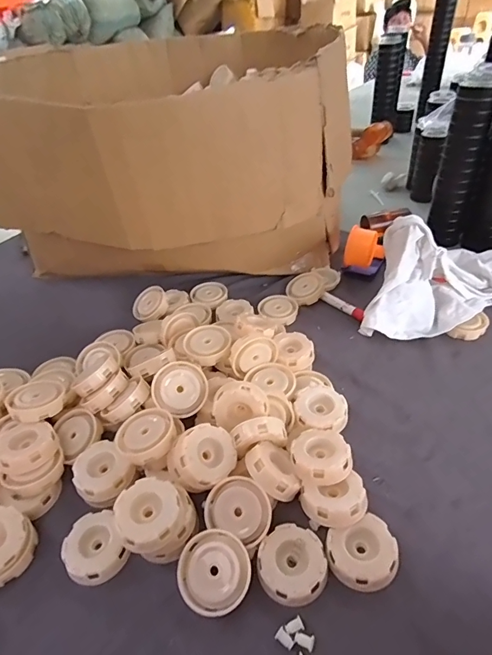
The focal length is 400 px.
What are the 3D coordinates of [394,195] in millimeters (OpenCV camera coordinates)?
(384, -342, 1032)

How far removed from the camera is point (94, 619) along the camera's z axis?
385 millimetres

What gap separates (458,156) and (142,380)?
2.200 feet

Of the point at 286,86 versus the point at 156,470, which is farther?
the point at 286,86

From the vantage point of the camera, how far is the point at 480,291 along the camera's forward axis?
66.9cm

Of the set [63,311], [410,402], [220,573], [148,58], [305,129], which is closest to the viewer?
[220,573]

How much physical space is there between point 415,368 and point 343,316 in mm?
148

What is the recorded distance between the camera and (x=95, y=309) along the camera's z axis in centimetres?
73.0

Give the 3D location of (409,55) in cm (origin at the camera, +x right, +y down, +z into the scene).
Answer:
(95.4, -159.0, 233.3)

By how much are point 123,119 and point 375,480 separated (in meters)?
0.545

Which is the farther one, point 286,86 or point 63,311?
point 63,311

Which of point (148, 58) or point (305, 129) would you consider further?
point (148, 58)

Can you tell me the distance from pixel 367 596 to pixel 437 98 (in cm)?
108.4

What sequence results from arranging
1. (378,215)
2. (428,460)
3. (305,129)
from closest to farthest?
(428,460), (305,129), (378,215)

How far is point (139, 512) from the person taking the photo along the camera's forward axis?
1.291ft

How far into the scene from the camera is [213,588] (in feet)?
1.194

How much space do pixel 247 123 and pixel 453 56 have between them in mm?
1910

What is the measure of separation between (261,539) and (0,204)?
67.9 centimetres

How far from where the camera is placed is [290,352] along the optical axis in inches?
22.92

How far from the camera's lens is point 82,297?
0.751 meters

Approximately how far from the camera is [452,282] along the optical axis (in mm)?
641

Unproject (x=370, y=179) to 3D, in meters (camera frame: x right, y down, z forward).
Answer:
(0.348, -0.414, 1.115)

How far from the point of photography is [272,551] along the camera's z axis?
38.7cm
